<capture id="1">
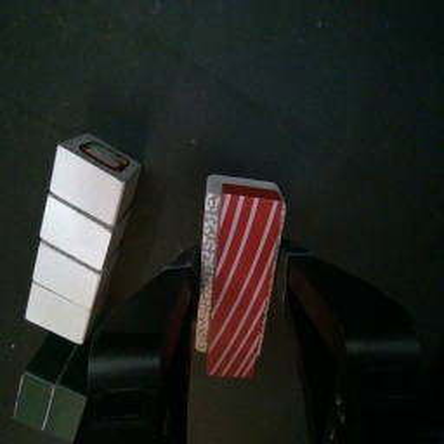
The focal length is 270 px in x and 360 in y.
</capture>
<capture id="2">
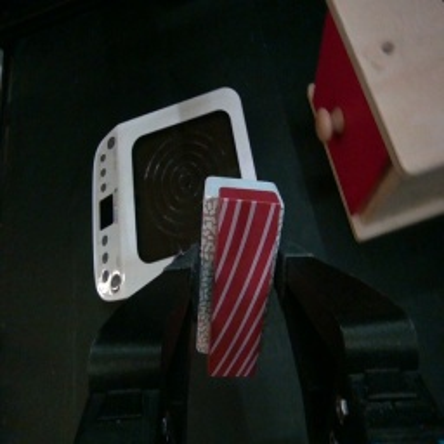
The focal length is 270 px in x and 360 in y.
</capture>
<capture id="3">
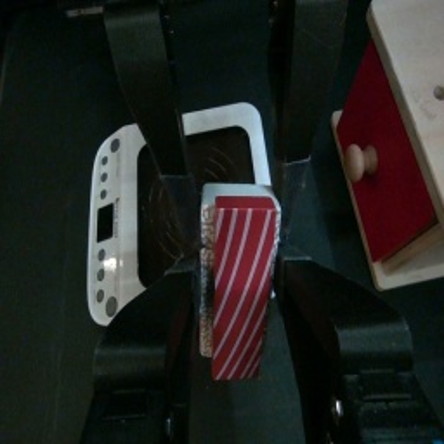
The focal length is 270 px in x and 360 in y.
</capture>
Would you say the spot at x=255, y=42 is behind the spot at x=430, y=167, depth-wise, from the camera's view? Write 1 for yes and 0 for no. 1
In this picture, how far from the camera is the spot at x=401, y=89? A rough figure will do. Around 7 inches
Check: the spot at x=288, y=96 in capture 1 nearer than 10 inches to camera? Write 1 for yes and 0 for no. 1
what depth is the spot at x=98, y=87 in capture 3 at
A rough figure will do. Around 14 inches
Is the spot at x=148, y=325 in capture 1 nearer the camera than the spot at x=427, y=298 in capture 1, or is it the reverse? The spot at x=148, y=325 in capture 1
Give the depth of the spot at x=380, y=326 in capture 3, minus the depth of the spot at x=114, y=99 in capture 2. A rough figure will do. -12 inches
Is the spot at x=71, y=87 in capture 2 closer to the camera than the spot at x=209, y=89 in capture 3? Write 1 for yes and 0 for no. 0
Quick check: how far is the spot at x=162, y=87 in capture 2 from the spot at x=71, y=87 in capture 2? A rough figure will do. Around 6 inches
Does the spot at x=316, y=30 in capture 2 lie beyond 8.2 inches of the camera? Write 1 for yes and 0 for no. 1
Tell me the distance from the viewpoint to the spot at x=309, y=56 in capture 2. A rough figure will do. Around 12 inches
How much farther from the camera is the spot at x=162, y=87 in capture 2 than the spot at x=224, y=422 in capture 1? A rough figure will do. 3 inches
